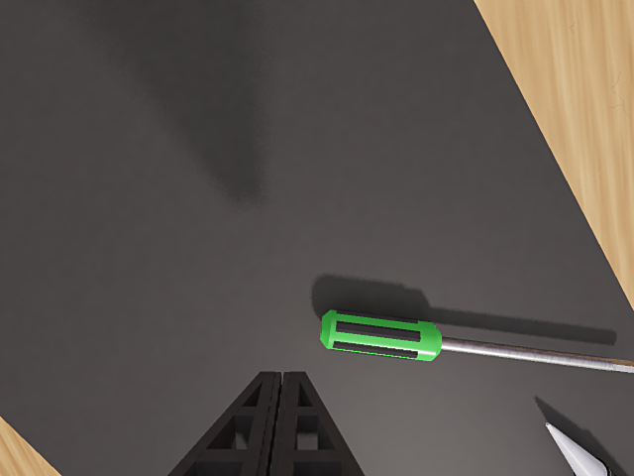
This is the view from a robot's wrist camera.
From the point at column 137, row 189, how far is the screwdriver at pixel column 429, row 341, in m?
Answer: 0.130 meters
Distance between the point at column 617, row 215 and the point at column 238, row 42 please
I need it in m.
Answer: 0.163 meters
Is the screwdriver at pixel column 429, row 341 less than 0.08 meters out from the lens? (yes/no)
Answer: No
What's the camera depth reading for the point at column 617, row 215, in m?
Answer: 0.147 meters
